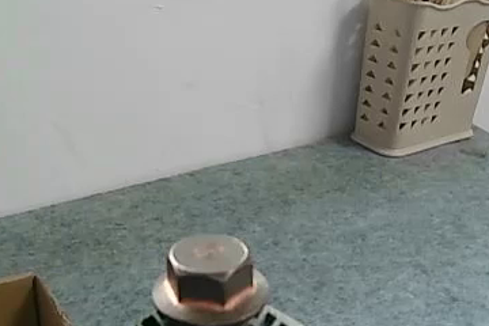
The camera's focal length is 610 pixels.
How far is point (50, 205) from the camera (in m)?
0.518
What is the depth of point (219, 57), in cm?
56.8
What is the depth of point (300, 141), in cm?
68.2
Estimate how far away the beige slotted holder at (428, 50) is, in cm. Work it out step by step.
True size ~ 16.2 cm
Edge pixels: (419, 149), (436, 4)
Size in pixels = sqrt((436 - 419)**2 + (149 - 4)**2) = 146 px
Distance = focal length * true size / size in pixels = 610 * 16.2 / 146 = 67.7 cm
